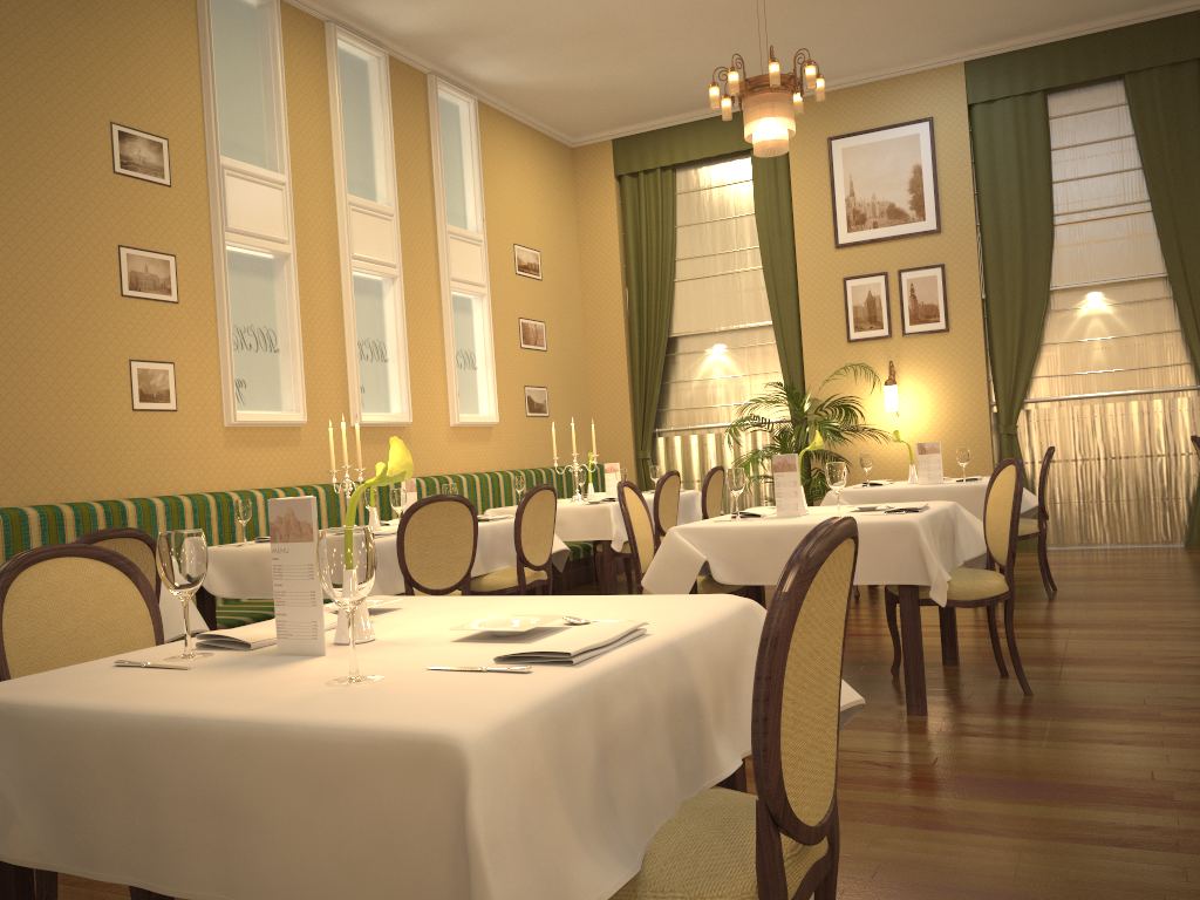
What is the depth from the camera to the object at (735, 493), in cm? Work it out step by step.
Edge pixels: (736, 466), (736, 518)
Real span across the line of sight ≈ 23.2 cm
Span in the image = 518 − 466 = 52 px
Focal length ≈ 1040 px
Distance = focal length × real span ÷ span in the image = 1040 × 23.2 ÷ 52 = 464.0 cm
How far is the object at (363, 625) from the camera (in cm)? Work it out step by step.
Edge pixels: (393, 436), (343, 644)
Real span across the line of sight ≈ 39.4 cm
Span in the image = √((393 − 343)² + (644 − 436)²) = 214 px
Distance = focal length × real span ÷ span in the image = 1040 × 39.4 ÷ 214 = 191.5 cm
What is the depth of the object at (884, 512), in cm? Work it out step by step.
Edge pixels: (866, 513), (905, 511)
Real span across the line of sight ≈ 16.3 cm
Span in the image = √((905 − 866)² + (513 − 511)²) = 39 px
Distance = focal length × real span ÷ span in the image = 1040 × 16.3 ÷ 39 = 434.7 cm
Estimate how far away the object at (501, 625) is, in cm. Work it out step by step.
Edge pixels: (454, 626), (563, 625)
Real span across the line of sight ≈ 19.8 cm
Span in the image = √((563 − 454)² + (626 − 625)²) = 109 px
Distance = focal length × real span ÷ span in the image = 1040 × 19.8 ÷ 109 = 188.9 cm
